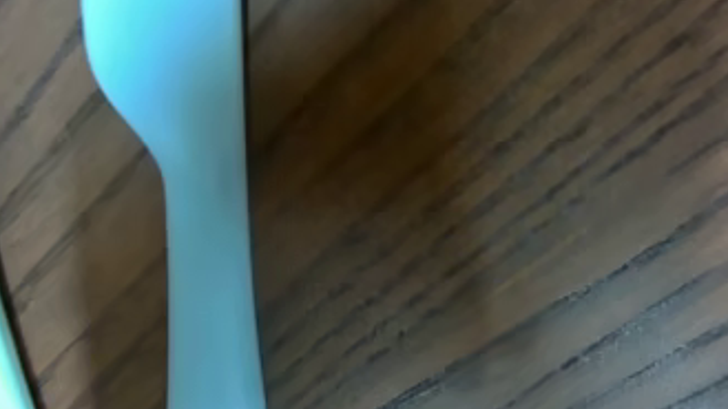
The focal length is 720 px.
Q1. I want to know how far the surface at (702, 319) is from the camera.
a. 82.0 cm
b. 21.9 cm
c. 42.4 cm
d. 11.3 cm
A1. d.

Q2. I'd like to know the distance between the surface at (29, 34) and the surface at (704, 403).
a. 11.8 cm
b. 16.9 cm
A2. a.

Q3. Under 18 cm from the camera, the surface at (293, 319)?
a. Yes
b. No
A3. a.

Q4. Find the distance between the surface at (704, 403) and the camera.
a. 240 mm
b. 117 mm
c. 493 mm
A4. b.

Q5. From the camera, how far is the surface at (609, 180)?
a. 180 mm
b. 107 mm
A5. b.

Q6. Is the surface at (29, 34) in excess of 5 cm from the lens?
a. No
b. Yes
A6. b.

